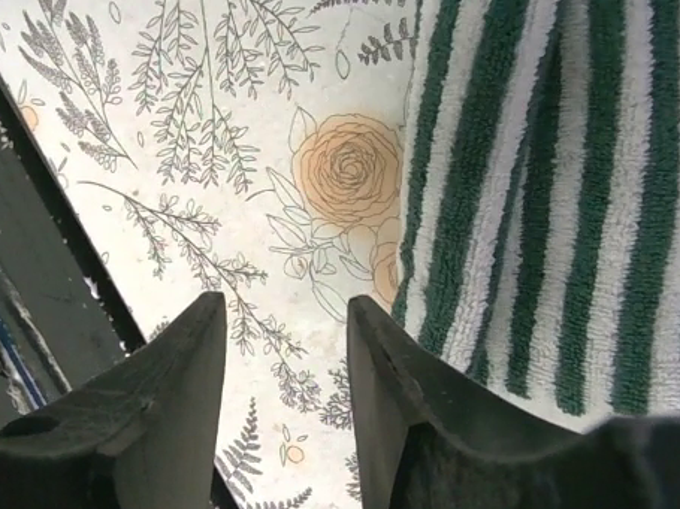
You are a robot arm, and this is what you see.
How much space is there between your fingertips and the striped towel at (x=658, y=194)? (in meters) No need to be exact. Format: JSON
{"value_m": 0.11}
